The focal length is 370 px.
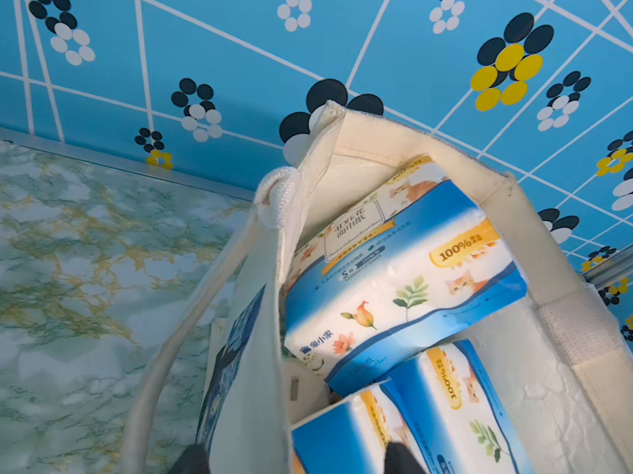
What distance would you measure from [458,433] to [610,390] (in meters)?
0.102

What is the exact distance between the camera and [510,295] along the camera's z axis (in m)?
0.213

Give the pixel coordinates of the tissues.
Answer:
(400, 281)

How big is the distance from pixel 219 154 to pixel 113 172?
147 mm

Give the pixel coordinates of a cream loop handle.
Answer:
(150,377)

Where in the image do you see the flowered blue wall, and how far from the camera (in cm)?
[430, 44], 46.9 cm

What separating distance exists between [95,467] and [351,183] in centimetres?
30.5

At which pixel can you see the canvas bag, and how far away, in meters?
[384, 140], 0.246 meters

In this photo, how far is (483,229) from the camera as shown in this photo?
204 mm

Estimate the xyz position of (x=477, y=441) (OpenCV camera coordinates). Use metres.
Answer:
(0.090, 0.109, 0.214)

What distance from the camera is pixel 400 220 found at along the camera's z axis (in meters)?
0.222

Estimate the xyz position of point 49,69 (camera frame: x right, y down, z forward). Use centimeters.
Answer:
(-31.8, -18.6, 42.5)

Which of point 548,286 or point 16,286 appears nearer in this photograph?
point 548,286

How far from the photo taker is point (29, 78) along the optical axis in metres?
0.428

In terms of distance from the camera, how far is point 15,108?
45.1 centimetres

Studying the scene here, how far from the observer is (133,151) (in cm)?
52.2

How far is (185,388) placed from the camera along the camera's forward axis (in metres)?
0.362

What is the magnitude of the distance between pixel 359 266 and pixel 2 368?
12.86 inches

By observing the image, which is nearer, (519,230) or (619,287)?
(519,230)

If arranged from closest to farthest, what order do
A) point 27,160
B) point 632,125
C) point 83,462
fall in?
point 83,462 < point 27,160 < point 632,125

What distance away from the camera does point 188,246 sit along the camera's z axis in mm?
456
